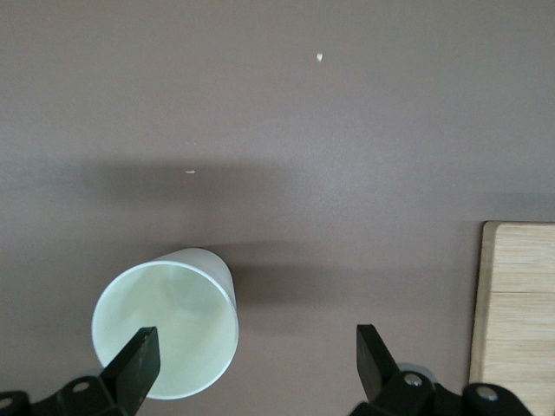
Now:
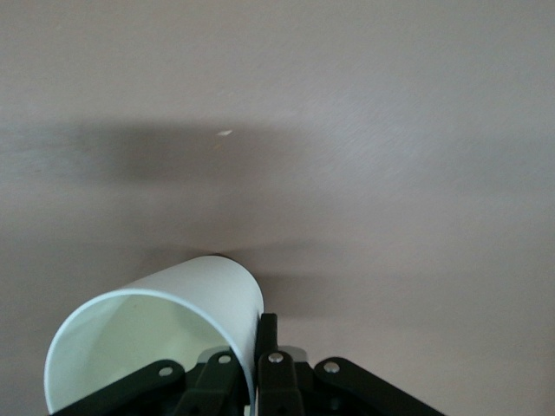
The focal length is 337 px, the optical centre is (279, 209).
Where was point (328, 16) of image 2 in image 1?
[262, 90]
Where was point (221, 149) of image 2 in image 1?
[186, 185]
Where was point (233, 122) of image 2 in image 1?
[195, 165]
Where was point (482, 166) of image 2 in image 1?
[382, 196]
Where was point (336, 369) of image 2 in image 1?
on the gripper
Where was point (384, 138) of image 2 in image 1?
[307, 176]
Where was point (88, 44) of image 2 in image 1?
[91, 111]
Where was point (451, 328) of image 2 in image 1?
[367, 322]
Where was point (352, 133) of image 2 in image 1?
[283, 172]
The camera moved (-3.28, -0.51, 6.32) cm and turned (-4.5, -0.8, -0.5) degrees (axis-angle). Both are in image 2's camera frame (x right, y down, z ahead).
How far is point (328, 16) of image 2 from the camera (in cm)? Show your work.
Match in image 1: (262, 90)
Lens distortion: small
Corrected for the turn = (262, 90) rotated by (4.5, 0.8, 0.5) degrees = (267, 59)
Disparity in x = 267 − 328 = -61 px
Pixels from centre = 267 − 279 = -12 px
Depth = (focal length × move right − pixels from centre × move ahead) ÷ disparity = (337 × (-3.28) − (-12) × 6.32) ÷ (-61) = (-1105.36 − (-75.84)) ÷ (-61) = -1029.52 ÷ (-61) = 16.9 cm
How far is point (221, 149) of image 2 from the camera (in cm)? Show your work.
Match in image 1: (186, 185)
Lens distortion: small
Corrected for the turn = (186, 185) rotated by (4.5, 0.8, 0.5) degrees = (191, 158)
Disparity in x = 191 − 221 = -30 px
Pixels from centre = 191 − 279 = -88 px
Depth = (focal length × move right − pixels from centre × move ahead) ÷ disparity = (337 × (-3.28) − (-88) × 6.32) ÷ (-30) = (-1105.36 − (-556.16)) ÷ (-30) = -549.2 ÷ (-30) = 18.3 cm
